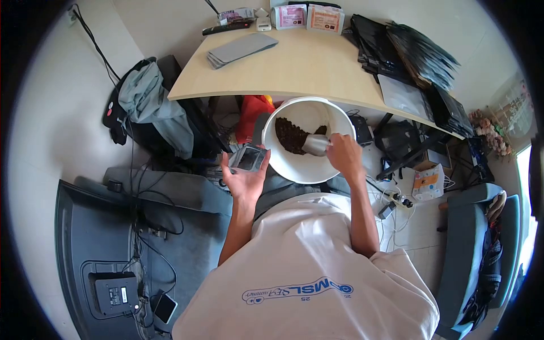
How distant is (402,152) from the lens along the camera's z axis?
951 mm

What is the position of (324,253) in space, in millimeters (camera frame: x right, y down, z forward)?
(95, 151, 310)

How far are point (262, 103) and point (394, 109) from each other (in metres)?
0.75

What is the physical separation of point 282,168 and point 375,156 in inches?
35.55

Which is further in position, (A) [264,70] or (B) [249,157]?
(B) [249,157]

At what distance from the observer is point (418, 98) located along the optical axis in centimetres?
35.2

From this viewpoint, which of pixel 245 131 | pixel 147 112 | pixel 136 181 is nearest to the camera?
pixel 147 112

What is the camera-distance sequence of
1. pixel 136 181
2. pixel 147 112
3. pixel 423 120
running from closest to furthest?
pixel 423 120
pixel 147 112
pixel 136 181

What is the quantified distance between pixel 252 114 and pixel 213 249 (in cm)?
76.6

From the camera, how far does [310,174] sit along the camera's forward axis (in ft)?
1.70

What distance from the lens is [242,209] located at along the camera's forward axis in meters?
0.38

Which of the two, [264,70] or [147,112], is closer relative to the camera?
[264,70]

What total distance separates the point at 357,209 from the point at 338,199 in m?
0.10

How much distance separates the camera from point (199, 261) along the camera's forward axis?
553 millimetres

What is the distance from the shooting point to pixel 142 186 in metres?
0.50

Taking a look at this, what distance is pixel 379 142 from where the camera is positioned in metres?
1.07

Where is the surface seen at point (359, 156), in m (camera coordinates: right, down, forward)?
(0.177, -0.044, 0.338)

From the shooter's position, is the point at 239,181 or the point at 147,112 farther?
the point at 147,112

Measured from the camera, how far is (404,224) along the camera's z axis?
96.3 cm

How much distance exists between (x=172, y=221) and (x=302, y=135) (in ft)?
2.02

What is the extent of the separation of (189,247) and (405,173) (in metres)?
1.43

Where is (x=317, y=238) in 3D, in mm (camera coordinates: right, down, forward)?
(91, 135, 361)

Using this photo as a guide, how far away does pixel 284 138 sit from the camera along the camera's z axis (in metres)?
0.61
